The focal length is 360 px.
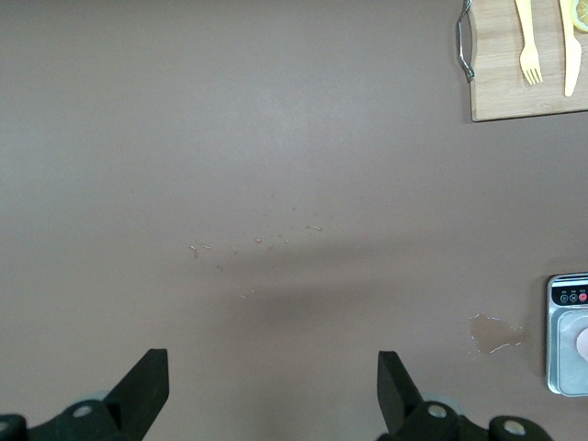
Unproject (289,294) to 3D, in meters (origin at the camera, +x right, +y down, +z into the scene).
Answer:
(-0.012, 0.115, 0.587)

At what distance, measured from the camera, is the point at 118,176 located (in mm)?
564

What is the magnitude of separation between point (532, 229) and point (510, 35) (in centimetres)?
29.7

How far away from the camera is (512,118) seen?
0.55 meters

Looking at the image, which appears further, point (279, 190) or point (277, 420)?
point (277, 420)

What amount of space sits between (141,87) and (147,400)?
0.53 meters

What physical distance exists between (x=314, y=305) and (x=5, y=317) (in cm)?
52.4

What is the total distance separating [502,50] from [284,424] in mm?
694

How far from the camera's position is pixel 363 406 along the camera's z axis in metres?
0.61

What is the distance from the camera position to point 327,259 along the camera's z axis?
57.8 cm

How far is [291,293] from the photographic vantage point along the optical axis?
0.59 meters

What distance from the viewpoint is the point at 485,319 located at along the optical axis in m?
0.59

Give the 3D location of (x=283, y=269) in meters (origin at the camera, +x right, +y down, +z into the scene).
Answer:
(-0.022, 0.073, 0.581)

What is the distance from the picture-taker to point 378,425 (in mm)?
615

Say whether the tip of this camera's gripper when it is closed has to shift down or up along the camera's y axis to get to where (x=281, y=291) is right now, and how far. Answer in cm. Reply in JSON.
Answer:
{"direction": "down", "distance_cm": 4.8}

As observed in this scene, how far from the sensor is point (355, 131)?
1.807 ft

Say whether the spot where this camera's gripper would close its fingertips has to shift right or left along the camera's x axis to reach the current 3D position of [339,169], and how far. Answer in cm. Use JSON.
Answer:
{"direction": "right", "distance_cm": 7.7}

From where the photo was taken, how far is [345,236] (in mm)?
573

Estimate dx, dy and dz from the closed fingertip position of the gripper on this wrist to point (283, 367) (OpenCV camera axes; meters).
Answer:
(-0.013, 0.181, 0.439)

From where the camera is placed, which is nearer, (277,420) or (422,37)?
(422,37)

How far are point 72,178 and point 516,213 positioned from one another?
713 millimetres

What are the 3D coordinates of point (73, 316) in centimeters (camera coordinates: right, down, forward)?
(-37.8, 15.5, 59.6)

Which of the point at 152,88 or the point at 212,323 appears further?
the point at 212,323

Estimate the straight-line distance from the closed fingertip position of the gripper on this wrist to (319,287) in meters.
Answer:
0.42

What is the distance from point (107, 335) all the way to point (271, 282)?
29.5 cm
